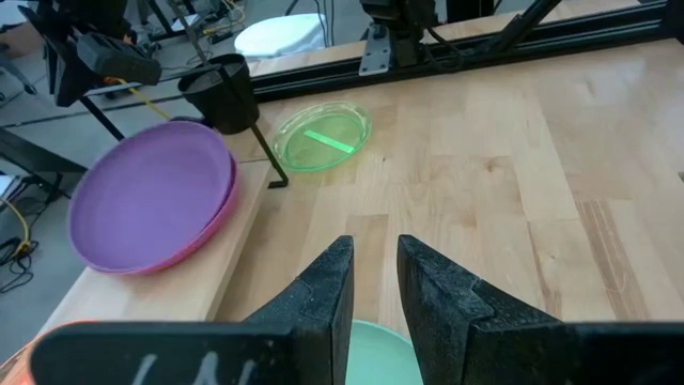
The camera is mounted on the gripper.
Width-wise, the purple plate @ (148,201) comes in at 0.189 m.
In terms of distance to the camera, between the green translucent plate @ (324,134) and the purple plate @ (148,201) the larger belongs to the green translucent plate.
